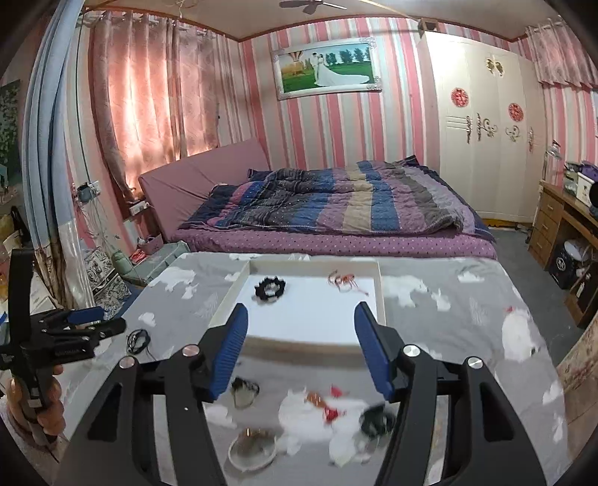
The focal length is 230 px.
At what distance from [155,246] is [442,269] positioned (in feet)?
5.682

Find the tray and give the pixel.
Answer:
[224, 310]

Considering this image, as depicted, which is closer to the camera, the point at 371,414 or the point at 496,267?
the point at 371,414

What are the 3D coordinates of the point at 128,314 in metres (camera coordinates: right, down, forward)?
(-0.470, 0.188, 0.482)

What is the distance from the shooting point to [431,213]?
1.198 meters

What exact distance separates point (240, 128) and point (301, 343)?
297.6 cm

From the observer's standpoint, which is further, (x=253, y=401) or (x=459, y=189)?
(x=459, y=189)

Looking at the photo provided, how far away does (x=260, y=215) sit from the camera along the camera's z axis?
5.105ft

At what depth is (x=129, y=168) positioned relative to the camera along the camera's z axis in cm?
127.0

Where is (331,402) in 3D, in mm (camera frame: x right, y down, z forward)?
(47, 234, 285)

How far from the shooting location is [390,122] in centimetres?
241.7

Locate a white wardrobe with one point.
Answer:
(486, 123)

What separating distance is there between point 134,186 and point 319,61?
8.307ft

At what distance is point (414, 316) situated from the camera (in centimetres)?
40.2

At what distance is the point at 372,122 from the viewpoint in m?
2.479

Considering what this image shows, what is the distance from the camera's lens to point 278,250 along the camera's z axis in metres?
1.324

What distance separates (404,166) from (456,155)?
661 millimetres

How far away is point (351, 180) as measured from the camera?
80.50 inches

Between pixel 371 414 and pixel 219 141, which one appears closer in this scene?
pixel 371 414
